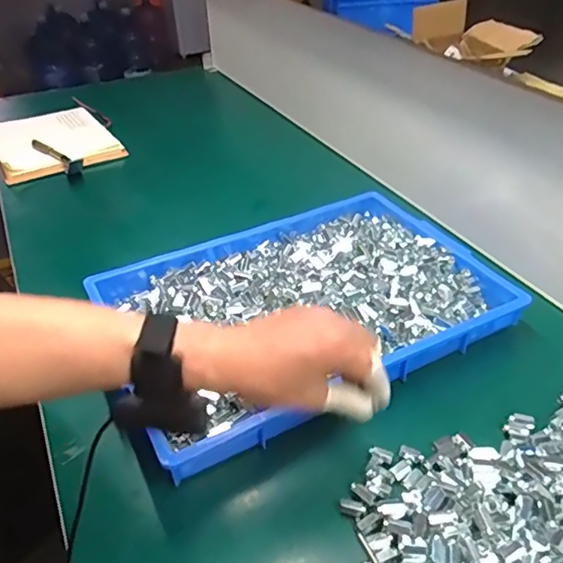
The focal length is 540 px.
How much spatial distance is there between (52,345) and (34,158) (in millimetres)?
739

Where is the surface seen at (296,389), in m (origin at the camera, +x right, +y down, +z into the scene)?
(0.011, 0.079, 0.396)

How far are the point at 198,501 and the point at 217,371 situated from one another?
6.46 inches

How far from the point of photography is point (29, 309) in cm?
37.1

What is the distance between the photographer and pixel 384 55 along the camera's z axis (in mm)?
814

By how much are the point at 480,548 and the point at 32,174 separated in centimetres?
88.5

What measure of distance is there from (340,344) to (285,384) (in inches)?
1.93

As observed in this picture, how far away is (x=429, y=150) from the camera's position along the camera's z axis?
2.618 ft

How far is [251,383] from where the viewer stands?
1.270ft

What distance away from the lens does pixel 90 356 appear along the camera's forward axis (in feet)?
1.219

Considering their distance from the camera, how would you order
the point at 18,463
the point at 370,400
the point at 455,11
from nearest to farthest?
the point at 370,400
the point at 18,463
the point at 455,11

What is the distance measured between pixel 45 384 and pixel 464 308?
1.436 ft

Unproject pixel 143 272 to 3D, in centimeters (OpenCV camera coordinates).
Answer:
(-16.8, -1.1, 65.6)

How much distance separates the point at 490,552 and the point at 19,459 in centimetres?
102.5

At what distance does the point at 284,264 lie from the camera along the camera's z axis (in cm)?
64.4

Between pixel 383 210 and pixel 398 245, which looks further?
pixel 383 210

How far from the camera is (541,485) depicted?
1.421ft

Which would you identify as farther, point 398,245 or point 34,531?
point 34,531

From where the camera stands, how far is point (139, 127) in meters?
1.088

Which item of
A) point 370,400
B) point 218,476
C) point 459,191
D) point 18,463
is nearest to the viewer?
point 370,400

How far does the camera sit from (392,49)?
796mm

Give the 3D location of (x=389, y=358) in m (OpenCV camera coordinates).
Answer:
(0.104, 0.074, 0.521)

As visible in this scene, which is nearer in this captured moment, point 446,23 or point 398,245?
point 398,245
